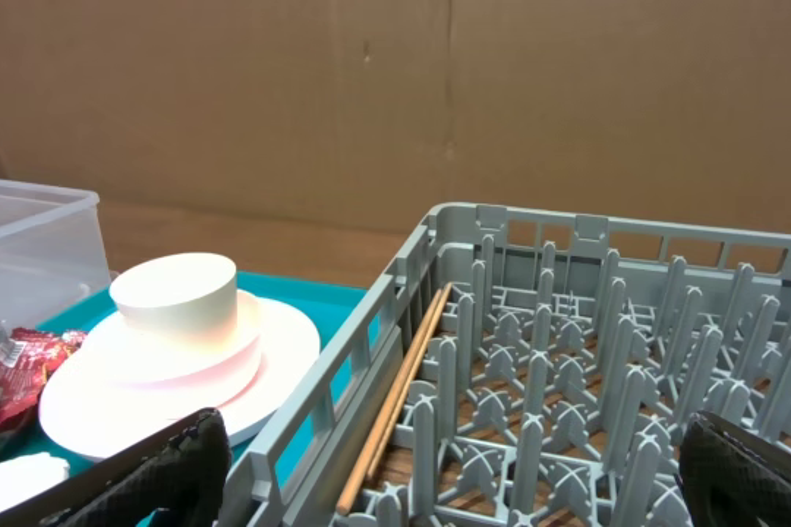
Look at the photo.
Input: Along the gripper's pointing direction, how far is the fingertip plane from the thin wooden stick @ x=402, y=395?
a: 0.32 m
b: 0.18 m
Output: b
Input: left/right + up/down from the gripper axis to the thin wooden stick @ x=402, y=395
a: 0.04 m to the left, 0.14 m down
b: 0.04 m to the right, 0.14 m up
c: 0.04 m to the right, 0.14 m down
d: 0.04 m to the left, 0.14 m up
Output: a
